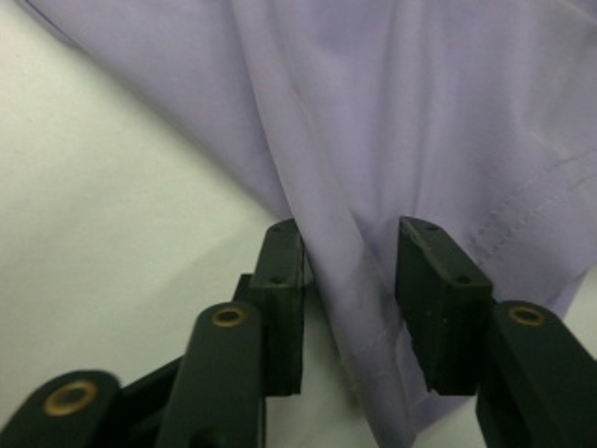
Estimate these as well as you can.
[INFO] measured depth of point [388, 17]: 4.7 inches
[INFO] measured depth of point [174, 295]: 4.4 inches
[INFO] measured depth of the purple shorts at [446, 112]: 4.5 inches
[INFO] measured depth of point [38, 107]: 4.8 inches
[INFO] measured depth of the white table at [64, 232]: 4.5 inches
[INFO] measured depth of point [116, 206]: 4.6 inches
